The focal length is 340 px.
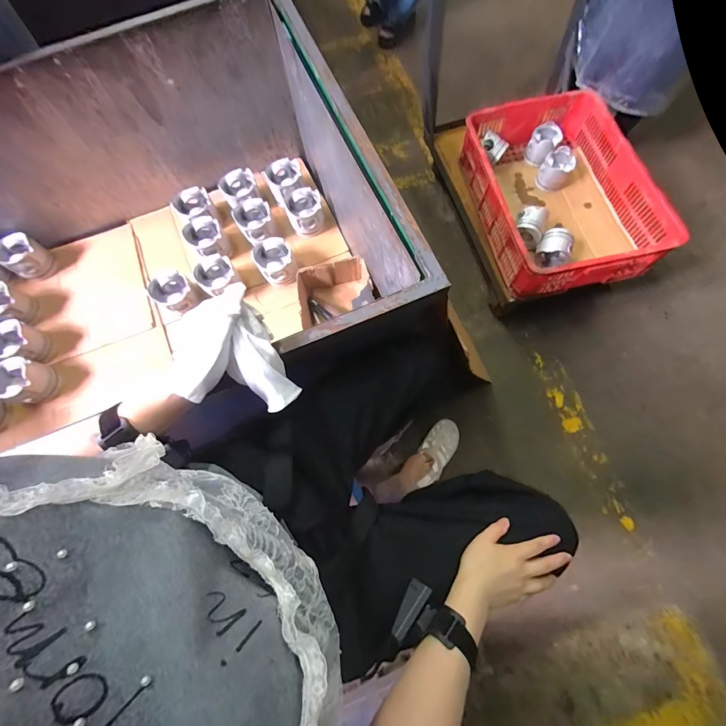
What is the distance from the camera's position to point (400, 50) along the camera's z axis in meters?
1.521

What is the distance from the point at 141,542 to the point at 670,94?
5.258 ft

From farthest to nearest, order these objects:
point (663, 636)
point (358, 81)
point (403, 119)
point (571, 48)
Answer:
point (358, 81), point (403, 119), point (571, 48), point (663, 636)

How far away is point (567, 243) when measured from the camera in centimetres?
93.9

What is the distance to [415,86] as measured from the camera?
1583 millimetres

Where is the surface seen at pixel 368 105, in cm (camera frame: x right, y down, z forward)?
(2.6, -114.0, 148.8)

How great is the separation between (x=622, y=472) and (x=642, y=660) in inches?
18.04

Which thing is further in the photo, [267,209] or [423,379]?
[267,209]

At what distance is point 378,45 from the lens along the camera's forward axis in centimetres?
153.7

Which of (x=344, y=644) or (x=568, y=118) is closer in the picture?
(x=344, y=644)

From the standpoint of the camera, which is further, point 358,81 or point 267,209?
point 358,81

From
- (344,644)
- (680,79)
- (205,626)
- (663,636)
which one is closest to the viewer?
(205,626)

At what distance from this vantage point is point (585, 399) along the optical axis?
105.2 cm

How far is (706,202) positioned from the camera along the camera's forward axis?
119.6 centimetres

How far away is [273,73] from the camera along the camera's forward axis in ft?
2.619

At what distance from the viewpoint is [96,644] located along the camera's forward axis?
166 millimetres

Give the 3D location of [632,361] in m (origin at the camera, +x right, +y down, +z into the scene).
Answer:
(0.816, -0.004, 1.018)

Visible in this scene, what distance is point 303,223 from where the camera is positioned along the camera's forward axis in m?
0.871

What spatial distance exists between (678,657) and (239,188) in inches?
63.45

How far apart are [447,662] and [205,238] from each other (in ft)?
3.027

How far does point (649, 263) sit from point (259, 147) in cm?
110.5

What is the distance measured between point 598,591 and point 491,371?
64.8 cm

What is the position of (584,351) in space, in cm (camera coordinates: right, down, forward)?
(70.1, -3.5, 106.7)
